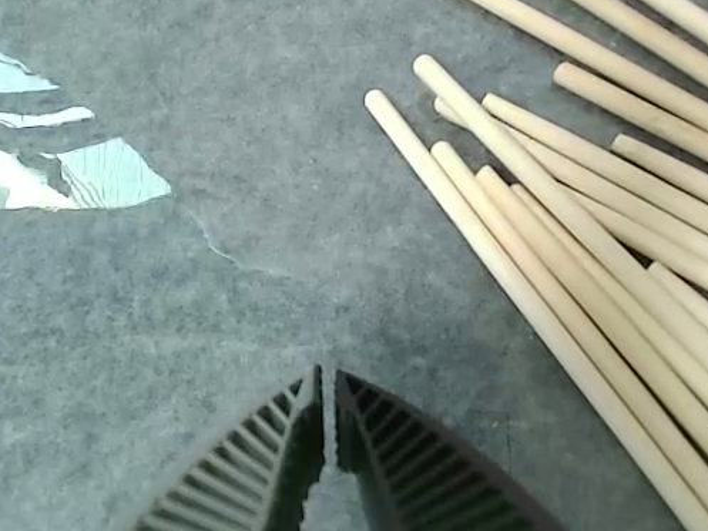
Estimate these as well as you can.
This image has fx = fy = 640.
How far away from the viewer does the spot at pixel (324, 480) sit? Give it in millimeters.
144 mm.
Which is farther from the spot the photo was taken from, the spot at pixel (675, 423) or the spot at pixel (195, 83)?
The spot at pixel (195, 83).
Of the spot at pixel (278, 316) and the spot at pixel (305, 380), which lies nearer to the camera?
The spot at pixel (305, 380).
Checking: how far is the spot at pixel (626, 417) from my camera right now? Give it in millimeters.
137 mm.
Estimate, in the real 3D scene, the distance from the spot at pixel (195, 83) to the spot at pixel (675, 423). Give it in millimeters.
147 mm.
distance camera the spot at pixel (529, 61)
Give it in millimeters.
168 mm.
